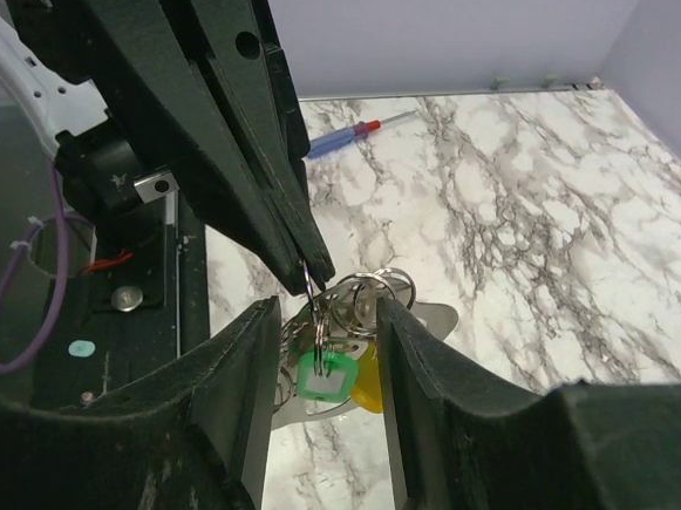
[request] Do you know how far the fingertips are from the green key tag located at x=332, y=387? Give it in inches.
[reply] ~1.1 in
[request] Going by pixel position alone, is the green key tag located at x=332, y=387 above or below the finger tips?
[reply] below
